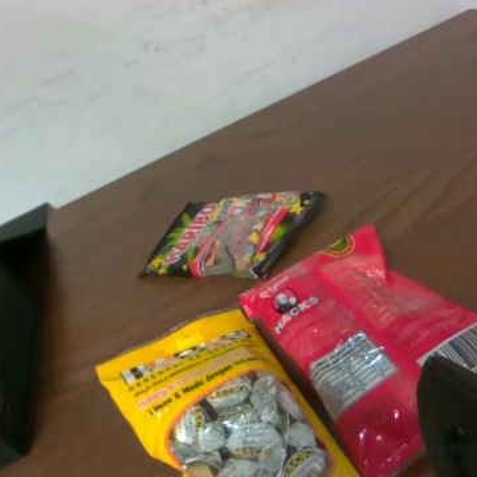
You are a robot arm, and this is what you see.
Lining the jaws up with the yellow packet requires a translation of 0.7 centimeters to the right and 11.1 centimeters down.
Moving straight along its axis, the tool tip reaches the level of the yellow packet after 10.0 centimeters.
